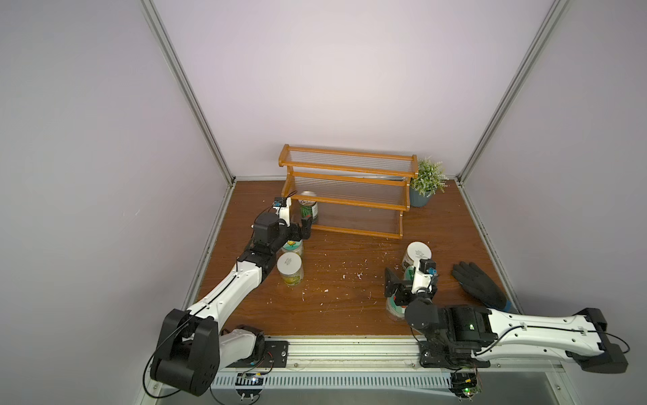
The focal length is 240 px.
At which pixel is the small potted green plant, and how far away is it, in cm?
(431, 180), 98.1 cm
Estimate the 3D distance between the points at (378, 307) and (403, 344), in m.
0.129
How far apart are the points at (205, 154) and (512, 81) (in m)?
1.251
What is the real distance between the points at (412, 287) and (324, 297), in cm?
35.9
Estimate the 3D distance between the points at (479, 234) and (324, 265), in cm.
69.1
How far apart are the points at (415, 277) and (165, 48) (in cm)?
102.3
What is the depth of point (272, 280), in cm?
90.4
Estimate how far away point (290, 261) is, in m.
0.849
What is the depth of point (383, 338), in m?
0.787
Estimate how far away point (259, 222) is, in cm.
64.1
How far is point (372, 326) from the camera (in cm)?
80.4
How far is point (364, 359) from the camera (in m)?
0.745
